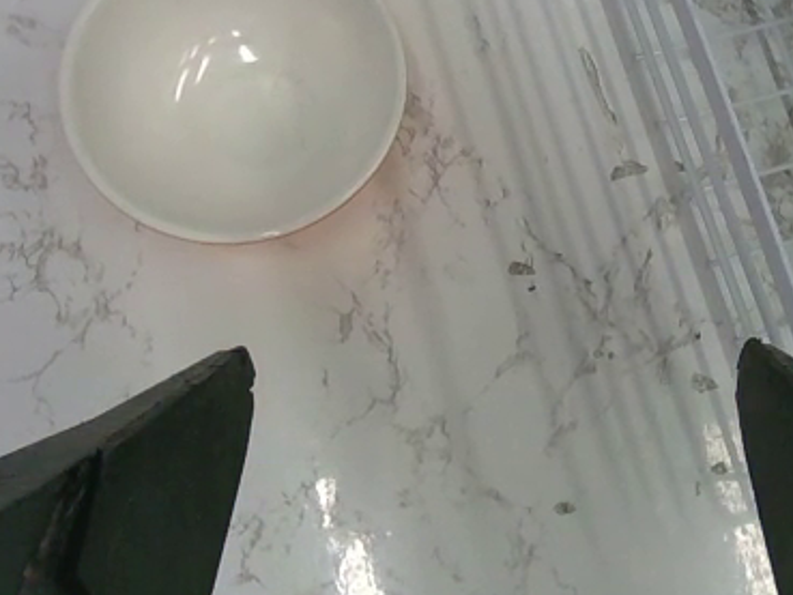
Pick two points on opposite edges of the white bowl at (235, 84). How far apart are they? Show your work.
True size: about 11.7 cm
Opposite edges: (61, 86), (405, 86)
Apparent size = 405 - 61 = 344 px
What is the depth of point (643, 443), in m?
0.329
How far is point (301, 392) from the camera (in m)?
0.323
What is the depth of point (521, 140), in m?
0.351
